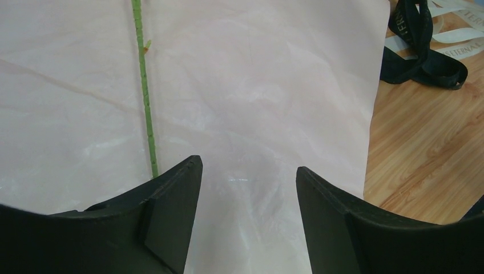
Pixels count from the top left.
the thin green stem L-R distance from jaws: 3.3 inches left.
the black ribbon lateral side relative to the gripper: Right.
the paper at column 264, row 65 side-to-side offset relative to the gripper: 0.7 inches right.
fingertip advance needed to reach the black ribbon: 8.0 inches.
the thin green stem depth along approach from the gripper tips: 2.1 inches.
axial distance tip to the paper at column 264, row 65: 6.3 inches.
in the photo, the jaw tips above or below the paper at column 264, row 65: Below.
